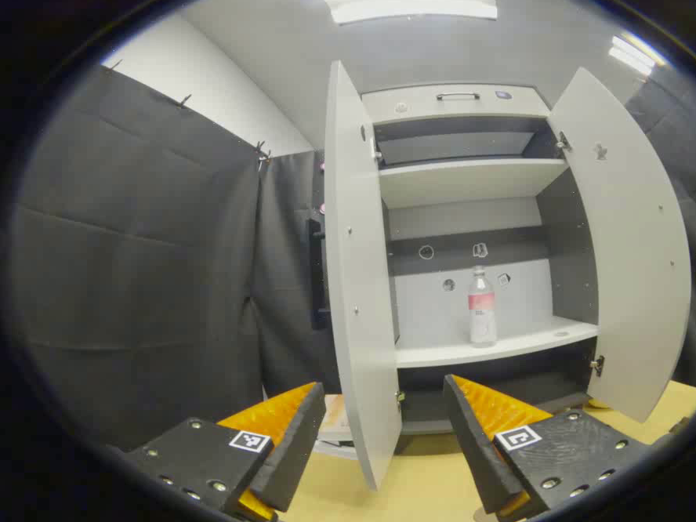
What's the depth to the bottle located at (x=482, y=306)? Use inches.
approximately 19.5in
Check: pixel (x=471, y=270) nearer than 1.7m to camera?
yes
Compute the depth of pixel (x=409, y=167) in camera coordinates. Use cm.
approximately 53.9cm
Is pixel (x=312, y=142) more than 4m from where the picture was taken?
no
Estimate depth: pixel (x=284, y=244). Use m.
approximately 1.166m
